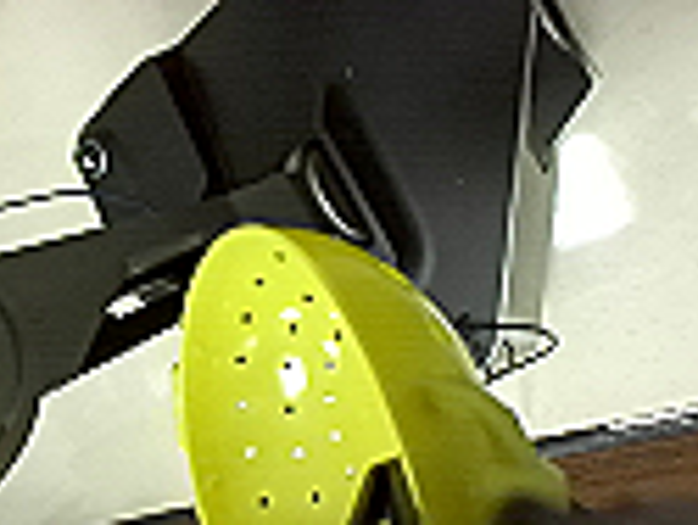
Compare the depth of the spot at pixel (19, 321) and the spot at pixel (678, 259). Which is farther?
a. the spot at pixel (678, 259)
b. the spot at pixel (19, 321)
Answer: a.
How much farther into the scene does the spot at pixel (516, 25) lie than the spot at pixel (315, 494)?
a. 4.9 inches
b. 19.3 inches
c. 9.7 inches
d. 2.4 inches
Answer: c.
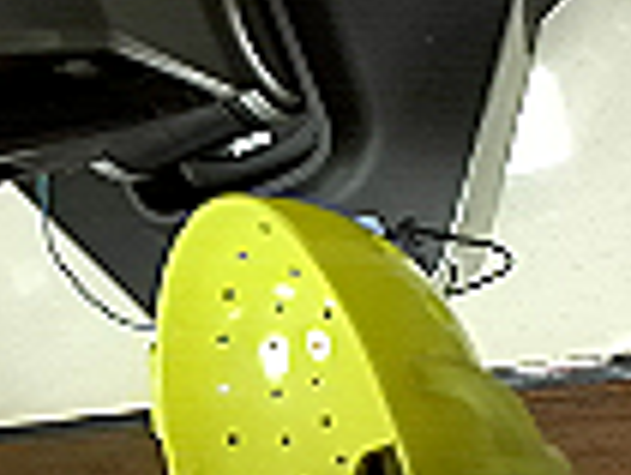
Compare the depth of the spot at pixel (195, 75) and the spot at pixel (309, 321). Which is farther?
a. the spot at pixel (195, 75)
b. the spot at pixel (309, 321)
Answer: a.
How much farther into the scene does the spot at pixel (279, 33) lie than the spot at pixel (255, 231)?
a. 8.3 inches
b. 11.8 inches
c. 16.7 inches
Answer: a.
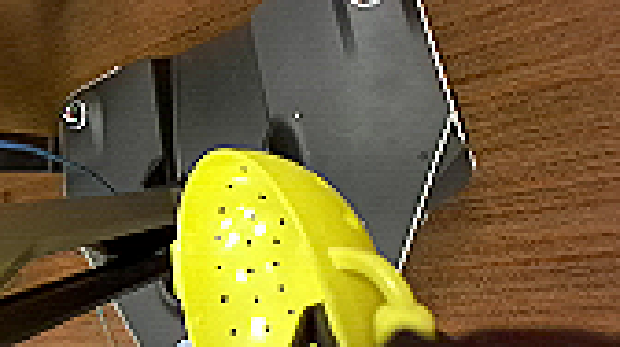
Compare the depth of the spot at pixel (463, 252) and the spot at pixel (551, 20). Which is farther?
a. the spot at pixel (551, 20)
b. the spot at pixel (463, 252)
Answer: b.
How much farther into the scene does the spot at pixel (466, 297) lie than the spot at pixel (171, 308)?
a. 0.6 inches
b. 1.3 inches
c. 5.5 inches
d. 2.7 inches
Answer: c.
